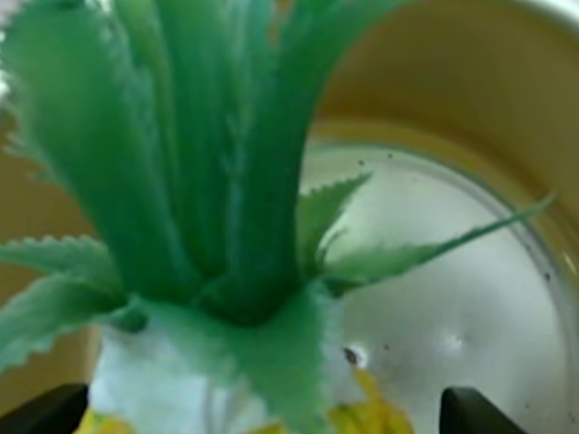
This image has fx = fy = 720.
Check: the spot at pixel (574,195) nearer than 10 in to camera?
yep
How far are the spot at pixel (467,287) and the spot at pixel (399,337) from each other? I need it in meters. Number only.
0.021
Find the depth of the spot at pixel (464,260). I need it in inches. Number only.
6.9
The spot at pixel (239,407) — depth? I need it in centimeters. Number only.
8.3
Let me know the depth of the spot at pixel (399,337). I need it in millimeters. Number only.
175
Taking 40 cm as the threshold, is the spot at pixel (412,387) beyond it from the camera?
nope
